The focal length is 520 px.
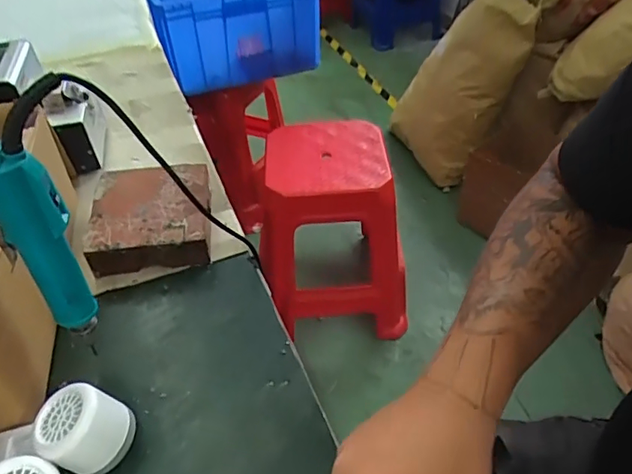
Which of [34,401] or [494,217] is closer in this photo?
[34,401]

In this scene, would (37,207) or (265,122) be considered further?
(265,122)

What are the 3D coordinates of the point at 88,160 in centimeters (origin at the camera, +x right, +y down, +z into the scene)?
(-30.8, -10.4, 70.7)

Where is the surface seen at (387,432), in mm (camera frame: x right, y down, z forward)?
(43, 118, 311)

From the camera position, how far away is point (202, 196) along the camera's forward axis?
0.631m

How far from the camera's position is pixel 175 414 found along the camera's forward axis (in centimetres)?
45.7

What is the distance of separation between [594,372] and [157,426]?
122.2 centimetres

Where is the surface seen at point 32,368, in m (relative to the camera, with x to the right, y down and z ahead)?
(-0.242, 0.113, 0.448)

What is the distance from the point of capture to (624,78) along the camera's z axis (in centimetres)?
32.3

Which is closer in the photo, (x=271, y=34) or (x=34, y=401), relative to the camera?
(x=34, y=401)

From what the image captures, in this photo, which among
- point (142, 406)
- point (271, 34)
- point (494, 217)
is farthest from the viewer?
point (494, 217)

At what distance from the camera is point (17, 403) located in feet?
1.369

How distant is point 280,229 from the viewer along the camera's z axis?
122.3cm

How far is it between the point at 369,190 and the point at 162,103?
48.2 centimetres

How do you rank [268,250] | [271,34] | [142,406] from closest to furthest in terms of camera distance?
[142,406]
[268,250]
[271,34]

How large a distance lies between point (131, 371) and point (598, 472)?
1.329 feet

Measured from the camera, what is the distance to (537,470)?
44.6cm

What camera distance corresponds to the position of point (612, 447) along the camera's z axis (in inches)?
14.84

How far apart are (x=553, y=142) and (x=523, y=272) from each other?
1.643 metres

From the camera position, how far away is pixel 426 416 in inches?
12.22

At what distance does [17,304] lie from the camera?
42.7cm

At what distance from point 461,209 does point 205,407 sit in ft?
4.430

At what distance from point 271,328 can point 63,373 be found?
197 mm
